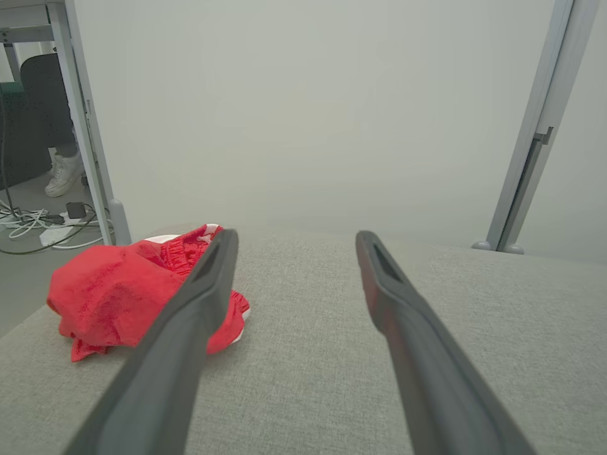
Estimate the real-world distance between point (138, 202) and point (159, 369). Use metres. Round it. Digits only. 0.94
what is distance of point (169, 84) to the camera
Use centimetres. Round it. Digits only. 71
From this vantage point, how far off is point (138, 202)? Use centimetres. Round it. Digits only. 88
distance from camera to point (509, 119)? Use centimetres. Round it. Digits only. 60
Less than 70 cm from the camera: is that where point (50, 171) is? no
